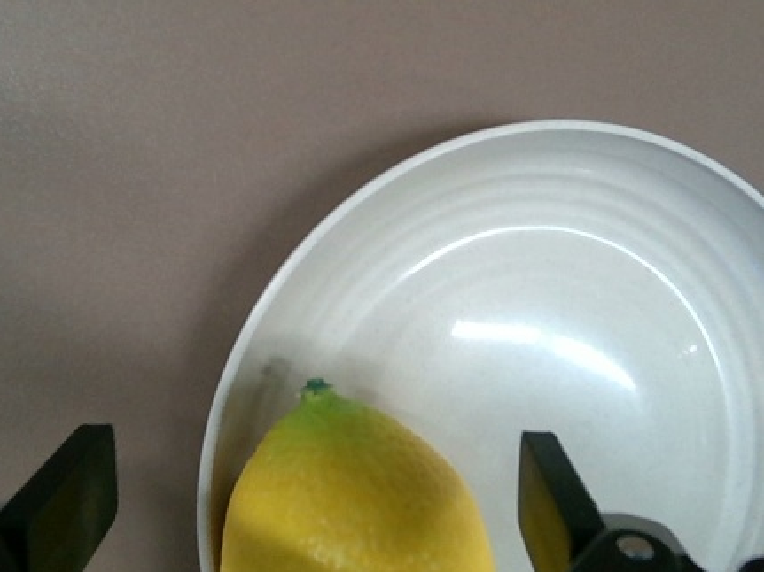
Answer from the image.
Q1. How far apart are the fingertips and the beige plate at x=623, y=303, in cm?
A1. 10.2 centimetres

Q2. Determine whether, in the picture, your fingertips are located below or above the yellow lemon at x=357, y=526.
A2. above

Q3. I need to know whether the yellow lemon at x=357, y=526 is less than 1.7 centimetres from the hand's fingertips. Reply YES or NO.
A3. NO

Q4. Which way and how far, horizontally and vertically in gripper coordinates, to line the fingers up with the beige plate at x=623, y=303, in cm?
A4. right 8.8 centimetres, then up 2.9 centimetres

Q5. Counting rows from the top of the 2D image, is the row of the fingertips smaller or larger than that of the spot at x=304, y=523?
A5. smaller

